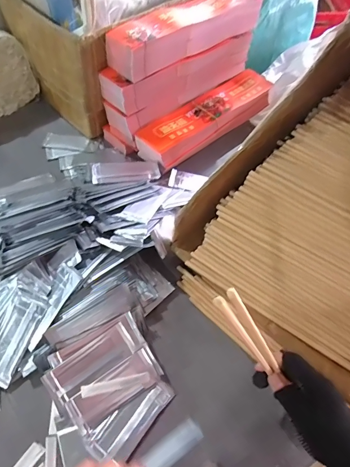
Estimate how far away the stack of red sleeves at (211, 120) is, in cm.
73.7
